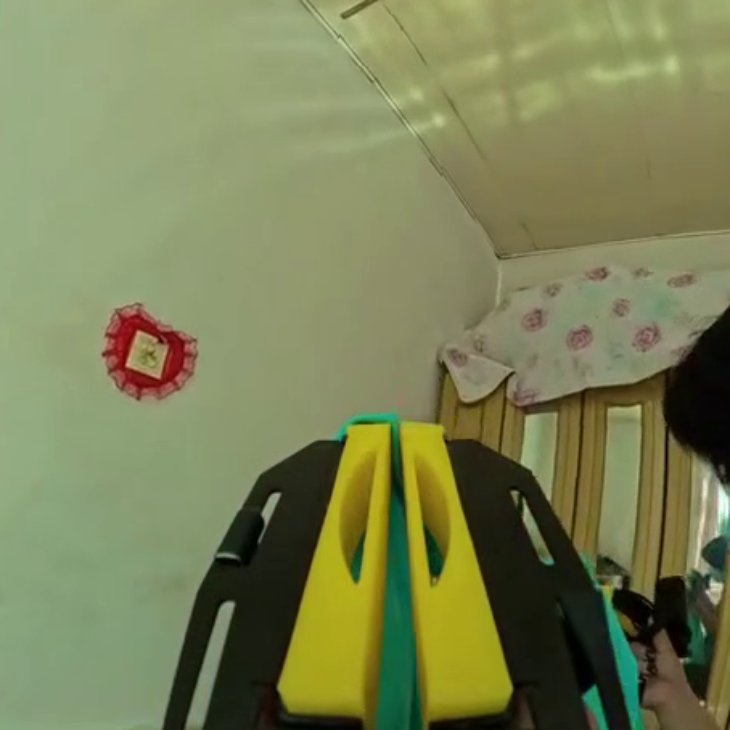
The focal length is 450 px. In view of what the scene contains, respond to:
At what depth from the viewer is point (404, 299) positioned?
2.367m

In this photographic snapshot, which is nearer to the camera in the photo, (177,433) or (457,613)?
(457,613)

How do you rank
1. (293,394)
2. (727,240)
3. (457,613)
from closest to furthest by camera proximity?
(457,613)
(293,394)
(727,240)

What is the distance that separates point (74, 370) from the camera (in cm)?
113.5

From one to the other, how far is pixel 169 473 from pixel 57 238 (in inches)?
30.58

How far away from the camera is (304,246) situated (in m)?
1.855

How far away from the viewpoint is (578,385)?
79.32 inches

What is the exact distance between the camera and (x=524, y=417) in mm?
2182

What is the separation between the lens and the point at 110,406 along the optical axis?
120.6 cm

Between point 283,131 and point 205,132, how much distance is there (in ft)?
1.277

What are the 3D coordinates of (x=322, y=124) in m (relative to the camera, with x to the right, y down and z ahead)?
(-0.203, -1.103, 1.955)

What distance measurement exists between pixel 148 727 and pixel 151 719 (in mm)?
31

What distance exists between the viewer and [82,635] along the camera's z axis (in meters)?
0.997

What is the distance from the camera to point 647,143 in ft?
6.683

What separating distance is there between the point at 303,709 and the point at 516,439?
2.235 m

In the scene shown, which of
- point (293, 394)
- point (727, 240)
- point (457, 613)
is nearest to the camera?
point (457, 613)

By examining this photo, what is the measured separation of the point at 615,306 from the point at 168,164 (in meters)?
2.022

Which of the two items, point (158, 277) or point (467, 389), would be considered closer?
point (158, 277)

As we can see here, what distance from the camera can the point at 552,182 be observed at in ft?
8.369

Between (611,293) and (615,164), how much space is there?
821 millimetres

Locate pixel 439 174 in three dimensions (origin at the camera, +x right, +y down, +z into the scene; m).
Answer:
(0.454, -1.220, 2.766)

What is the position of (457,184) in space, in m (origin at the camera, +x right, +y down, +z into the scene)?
(0.580, -1.191, 2.838)

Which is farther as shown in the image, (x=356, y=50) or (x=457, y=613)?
(x=356, y=50)
